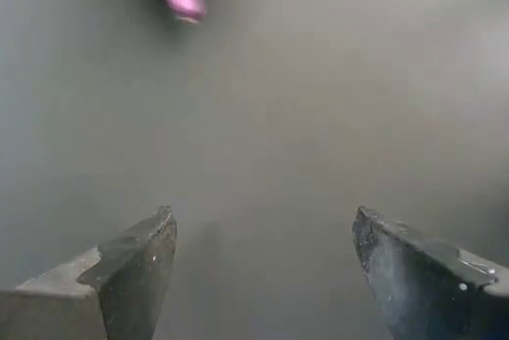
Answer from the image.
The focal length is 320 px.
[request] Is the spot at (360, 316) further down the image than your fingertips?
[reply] Yes.
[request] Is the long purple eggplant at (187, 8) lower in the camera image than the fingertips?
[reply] No.
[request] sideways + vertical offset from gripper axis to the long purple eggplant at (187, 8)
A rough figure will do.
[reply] Left: 0.04 m, up: 0.08 m.
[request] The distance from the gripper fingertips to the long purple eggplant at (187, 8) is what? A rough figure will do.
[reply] 0.15 m.
